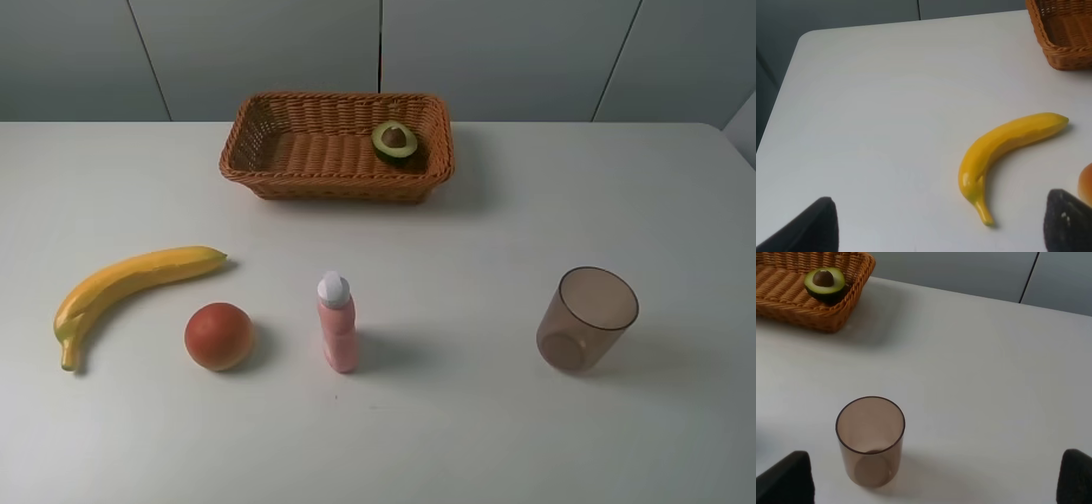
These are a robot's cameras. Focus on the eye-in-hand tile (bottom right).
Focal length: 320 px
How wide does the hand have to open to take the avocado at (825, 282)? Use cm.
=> ~6.6 cm
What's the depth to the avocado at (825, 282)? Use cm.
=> ~54.0 cm
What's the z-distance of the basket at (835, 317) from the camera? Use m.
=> ~0.488 m
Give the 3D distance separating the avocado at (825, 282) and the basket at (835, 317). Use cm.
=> ~9.2 cm
